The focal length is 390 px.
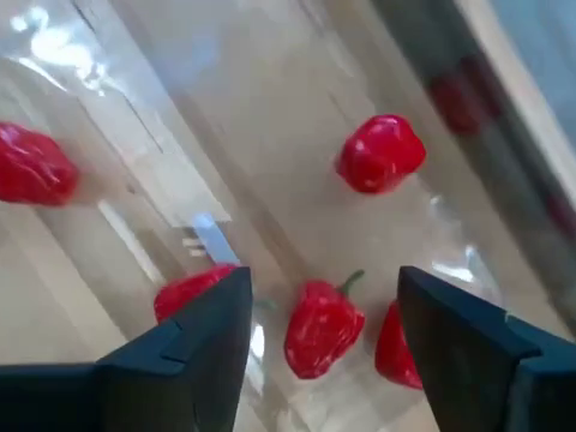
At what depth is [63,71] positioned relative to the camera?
0.521 ft

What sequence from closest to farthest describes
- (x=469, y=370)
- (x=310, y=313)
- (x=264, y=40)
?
(x=469, y=370) → (x=310, y=313) → (x=264, y=40)

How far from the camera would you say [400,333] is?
0.503 feet

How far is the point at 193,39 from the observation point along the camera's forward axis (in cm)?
16.1

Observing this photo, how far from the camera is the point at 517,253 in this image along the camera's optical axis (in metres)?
0.17

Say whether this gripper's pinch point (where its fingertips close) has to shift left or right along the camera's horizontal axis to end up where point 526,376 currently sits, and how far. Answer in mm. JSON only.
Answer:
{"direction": "right", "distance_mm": 22}

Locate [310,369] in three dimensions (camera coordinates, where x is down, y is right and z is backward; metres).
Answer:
(0.056, 0.008, -0.142)

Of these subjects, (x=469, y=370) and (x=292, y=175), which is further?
(x=292, y=175)

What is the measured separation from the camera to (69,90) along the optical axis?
159 millimetres

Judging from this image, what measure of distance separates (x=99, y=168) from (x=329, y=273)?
106 millimetres

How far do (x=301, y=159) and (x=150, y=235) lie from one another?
0.07 meters

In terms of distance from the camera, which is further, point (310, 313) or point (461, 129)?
point (461, 129)

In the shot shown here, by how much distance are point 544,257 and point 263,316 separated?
0.12 metres

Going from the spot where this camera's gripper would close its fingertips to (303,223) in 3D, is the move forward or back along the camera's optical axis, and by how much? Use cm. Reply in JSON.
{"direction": "forward", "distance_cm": 5.8}

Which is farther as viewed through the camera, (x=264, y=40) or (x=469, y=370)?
(x=264, y=40)

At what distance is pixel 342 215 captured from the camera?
0.17m

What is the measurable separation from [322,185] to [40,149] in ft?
0.36

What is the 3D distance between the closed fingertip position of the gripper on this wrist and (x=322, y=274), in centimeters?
6.0

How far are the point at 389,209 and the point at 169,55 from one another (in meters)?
0.11

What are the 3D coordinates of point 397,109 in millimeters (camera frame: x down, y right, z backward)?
(-45, 47, -166)

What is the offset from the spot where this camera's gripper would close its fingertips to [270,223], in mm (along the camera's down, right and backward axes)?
(-16, -20, -58)

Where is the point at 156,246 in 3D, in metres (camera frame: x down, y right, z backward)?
(0.013, -0.055, -0.165)

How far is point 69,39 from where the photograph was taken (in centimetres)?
15.8

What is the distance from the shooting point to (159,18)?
6.29 inches

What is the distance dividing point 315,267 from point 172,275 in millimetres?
61

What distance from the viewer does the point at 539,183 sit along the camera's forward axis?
0.528 ft

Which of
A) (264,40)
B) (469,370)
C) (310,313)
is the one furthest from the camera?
(264,40)
